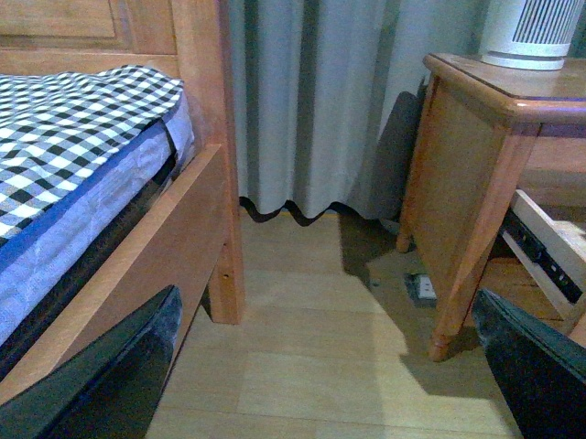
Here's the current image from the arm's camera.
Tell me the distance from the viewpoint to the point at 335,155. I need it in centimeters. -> 99.6
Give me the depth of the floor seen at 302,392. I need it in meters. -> 0.629
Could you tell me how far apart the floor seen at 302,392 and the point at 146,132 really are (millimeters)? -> 491
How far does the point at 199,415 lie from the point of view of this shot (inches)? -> 23.2
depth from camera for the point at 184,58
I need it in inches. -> 18.4
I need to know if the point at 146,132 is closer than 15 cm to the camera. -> no
